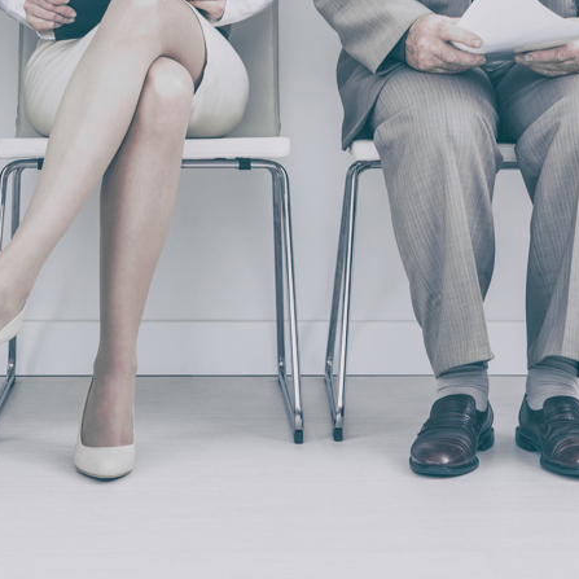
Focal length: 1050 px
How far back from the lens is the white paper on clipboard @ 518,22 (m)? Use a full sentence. The white paper on clipboard @ 518,22 is at a depth of 1.520 m.
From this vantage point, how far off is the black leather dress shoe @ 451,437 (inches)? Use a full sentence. The distance from the camera to the black leather dress shoe @ 451,437 is 60.8 in.
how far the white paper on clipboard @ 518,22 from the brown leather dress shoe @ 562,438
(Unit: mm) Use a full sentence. The Euclidean distance from the white paper on clipboard @ 518,22 to the brown leather dress shoe @ 562,438 measures 616 mm.
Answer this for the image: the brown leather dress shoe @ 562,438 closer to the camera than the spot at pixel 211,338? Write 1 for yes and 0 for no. 1
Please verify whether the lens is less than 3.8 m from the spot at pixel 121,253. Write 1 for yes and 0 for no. 1
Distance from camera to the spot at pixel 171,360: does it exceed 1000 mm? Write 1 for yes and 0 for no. 1
